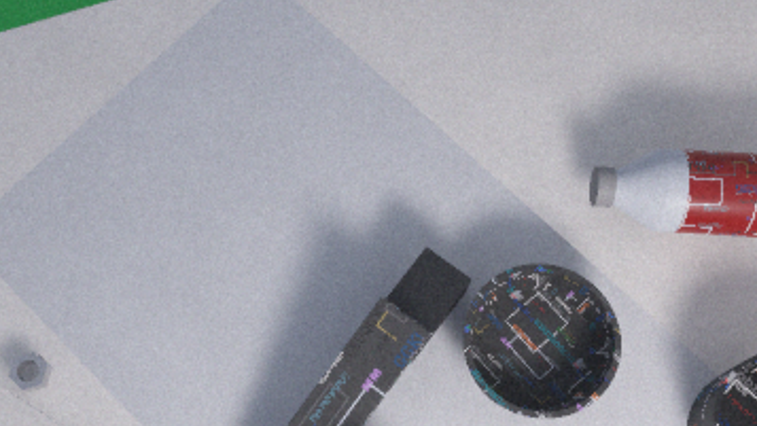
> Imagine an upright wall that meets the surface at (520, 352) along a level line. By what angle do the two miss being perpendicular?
Roughly 0 degrees
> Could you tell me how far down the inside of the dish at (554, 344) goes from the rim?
Roughly 1.4 inches
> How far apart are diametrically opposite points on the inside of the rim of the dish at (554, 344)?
Roughly 4.0 inches
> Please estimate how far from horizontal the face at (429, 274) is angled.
Roughly 0 degrees
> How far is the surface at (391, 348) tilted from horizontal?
Roughly 15 degrees
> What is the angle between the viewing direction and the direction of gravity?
Roughly 18 degrees
